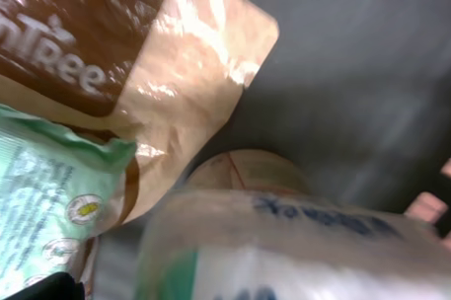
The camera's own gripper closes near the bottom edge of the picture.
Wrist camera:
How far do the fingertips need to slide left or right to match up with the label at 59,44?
Left: 5.8 centimetres.
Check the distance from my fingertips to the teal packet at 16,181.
7.7 centimetres.
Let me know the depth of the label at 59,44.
10.9 centimetres.
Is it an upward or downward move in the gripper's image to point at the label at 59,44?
Up.
